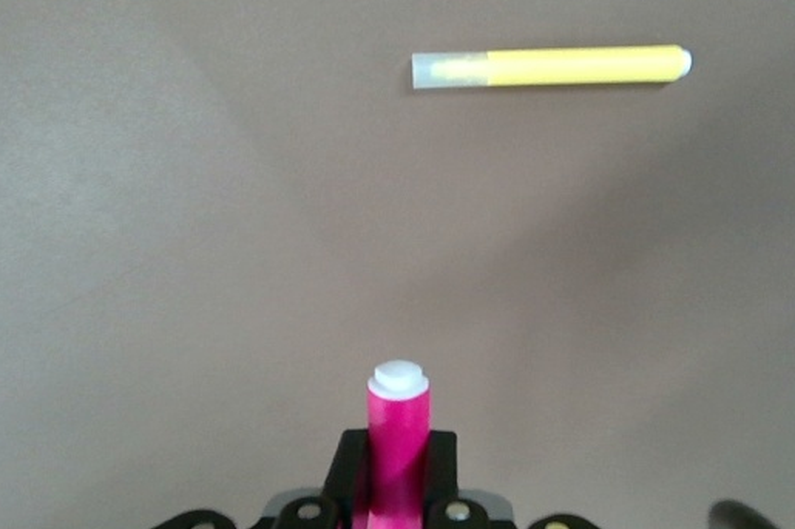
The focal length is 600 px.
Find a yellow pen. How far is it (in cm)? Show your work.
Pixel: (551, 67)
Opposite edges: (412, 71), (690, 63)
Size in pixels = √((690 - 412)² + (71 - 63)²) = 278 px
Real size ≈ 13.3 cm
Depth = focal length · real size / size in pixels = 600 · 13.3 / 278 = 28.7 cm
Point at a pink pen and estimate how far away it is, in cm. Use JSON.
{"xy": [397, 495], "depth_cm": 14.6}
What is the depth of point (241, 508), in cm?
33.4
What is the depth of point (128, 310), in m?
0.299
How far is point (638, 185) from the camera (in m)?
0.305
